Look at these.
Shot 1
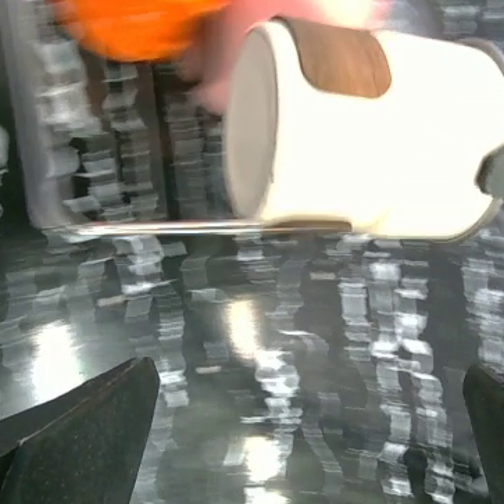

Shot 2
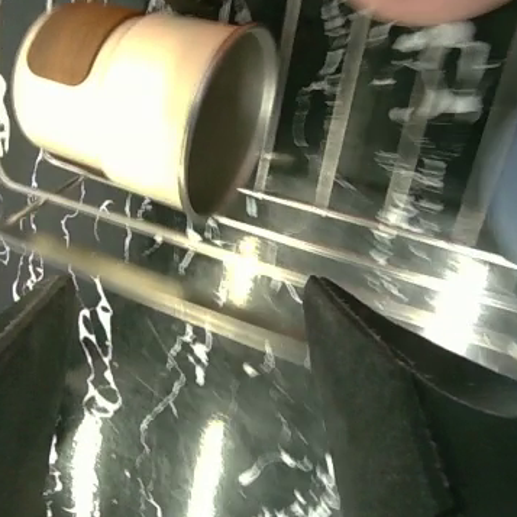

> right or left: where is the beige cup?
left
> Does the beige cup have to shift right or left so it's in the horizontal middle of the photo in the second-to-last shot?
left
